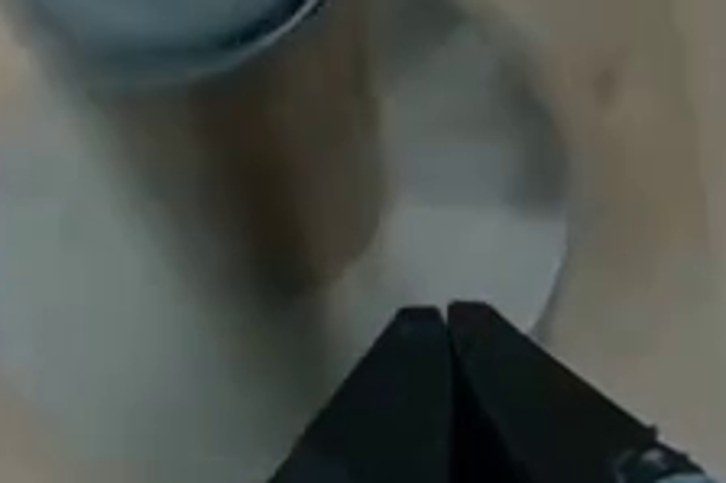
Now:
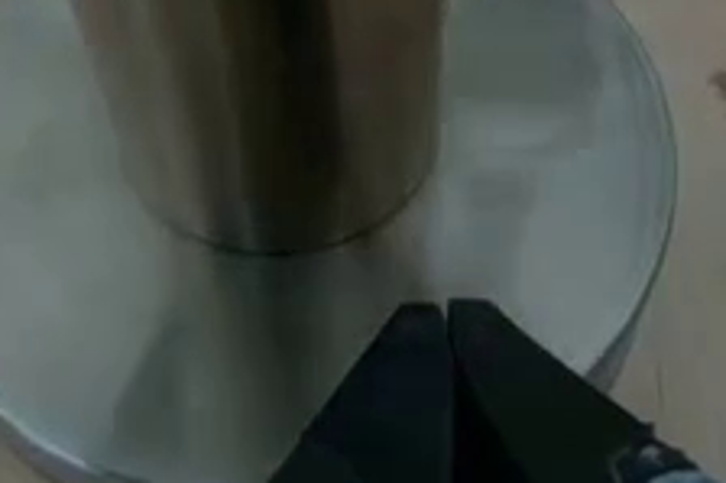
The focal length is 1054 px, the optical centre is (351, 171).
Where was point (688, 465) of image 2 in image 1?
on the gripper
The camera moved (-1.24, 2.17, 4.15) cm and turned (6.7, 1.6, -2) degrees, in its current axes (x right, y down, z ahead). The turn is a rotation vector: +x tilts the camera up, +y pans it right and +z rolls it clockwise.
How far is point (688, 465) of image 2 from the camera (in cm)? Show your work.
In image 1: it moves with the camera, so can't triangulate
Depth ≈ 7.0 cm
